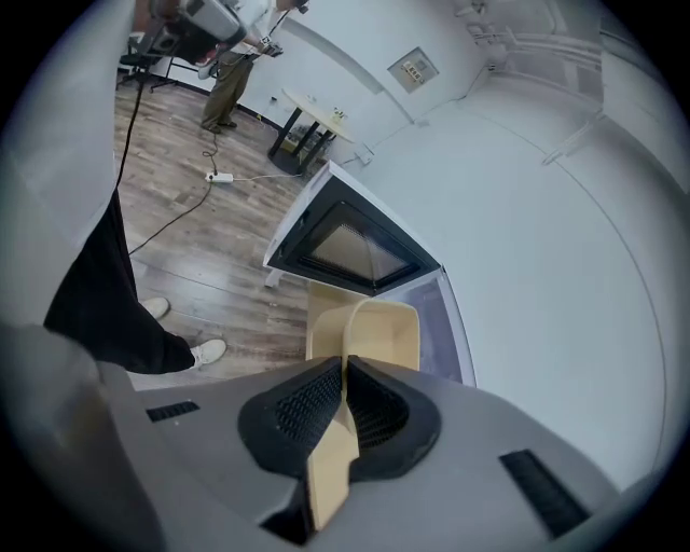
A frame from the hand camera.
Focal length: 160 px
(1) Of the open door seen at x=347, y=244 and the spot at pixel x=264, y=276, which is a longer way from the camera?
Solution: The spot at pixel x=264, y=276, I'd say.
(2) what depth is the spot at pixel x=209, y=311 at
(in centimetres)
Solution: The spot at pixel x=209, y=311 sits about 75.4 centimetres away.
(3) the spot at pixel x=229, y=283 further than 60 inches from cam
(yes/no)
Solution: no
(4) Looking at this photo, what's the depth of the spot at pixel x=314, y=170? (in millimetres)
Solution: The camera is 2035 millimetres from the spot at pixel x=314, y=170.
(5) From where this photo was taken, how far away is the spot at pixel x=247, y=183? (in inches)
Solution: Roughly 48.1 inches.
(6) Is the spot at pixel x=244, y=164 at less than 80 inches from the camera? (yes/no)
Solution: yes
